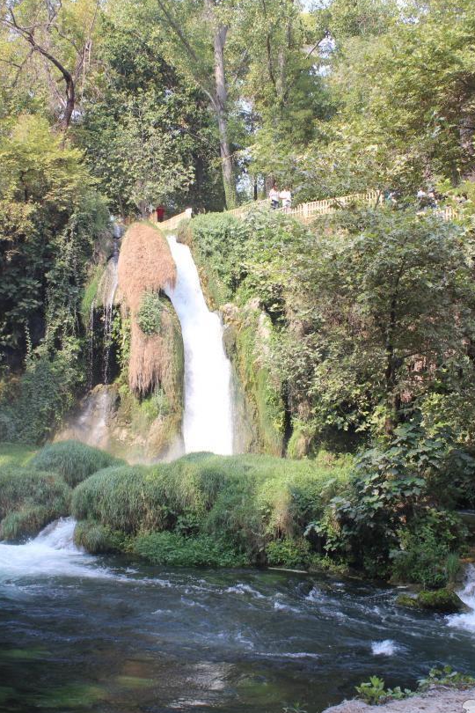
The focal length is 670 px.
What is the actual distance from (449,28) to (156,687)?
16511 millimetres

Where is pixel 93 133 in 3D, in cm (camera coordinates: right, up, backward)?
(-617, 957, -2833)

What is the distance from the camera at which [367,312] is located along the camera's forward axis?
9850 millimetres

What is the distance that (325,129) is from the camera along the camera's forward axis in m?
22.4

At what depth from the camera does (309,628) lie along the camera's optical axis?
8194mm

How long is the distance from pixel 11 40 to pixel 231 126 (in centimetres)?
1019

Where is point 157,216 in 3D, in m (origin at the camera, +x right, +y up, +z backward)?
(-3.50, 6.06, -28.80)

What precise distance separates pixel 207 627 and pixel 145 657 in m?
1.21

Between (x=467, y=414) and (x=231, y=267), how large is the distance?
1108cm

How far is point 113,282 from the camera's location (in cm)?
1885

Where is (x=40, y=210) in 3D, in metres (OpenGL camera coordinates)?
(-5.92, 4.37, -19.85)

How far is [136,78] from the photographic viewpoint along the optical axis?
3026cm

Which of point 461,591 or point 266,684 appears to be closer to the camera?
point 266,684

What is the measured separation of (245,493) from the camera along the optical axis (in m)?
11.7

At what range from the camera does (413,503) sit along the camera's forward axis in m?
10.5

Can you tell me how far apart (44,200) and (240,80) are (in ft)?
65.1

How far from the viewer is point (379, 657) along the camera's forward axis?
7306 millimetres

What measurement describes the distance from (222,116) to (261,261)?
47.9 feet

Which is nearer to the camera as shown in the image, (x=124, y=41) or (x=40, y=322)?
(x=40, y=322)

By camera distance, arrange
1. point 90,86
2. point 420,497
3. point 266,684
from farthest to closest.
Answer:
point 90,86 > point 420,497 > point 266,684

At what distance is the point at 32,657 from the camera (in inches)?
276

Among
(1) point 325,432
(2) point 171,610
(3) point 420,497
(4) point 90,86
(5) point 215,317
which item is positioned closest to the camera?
(2) point 171,610

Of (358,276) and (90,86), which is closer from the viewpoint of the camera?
(358,276)
